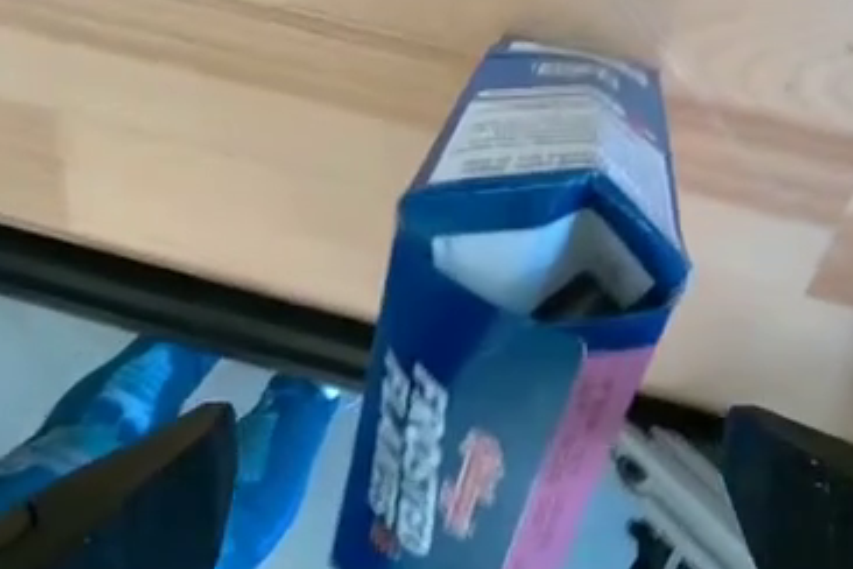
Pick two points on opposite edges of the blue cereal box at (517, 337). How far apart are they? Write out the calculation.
True size ≈ 3.5 cm
Edges: (388, 281), (634, 388)
Apparent size = √((634 - 388)² + (388 - 281)²) = 268 px
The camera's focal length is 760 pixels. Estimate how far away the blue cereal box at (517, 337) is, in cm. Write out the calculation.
Distance = focal length · true size / apparent size = 760 · 3.5 / 268 = 9.9 cm
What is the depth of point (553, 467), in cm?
10.2
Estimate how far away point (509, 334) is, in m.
0.091
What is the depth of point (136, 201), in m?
0.250
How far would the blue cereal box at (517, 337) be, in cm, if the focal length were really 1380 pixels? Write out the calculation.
Distance = focal length · true size / apparent size = 1380 · 3.5 / 268 = 18.0 cm
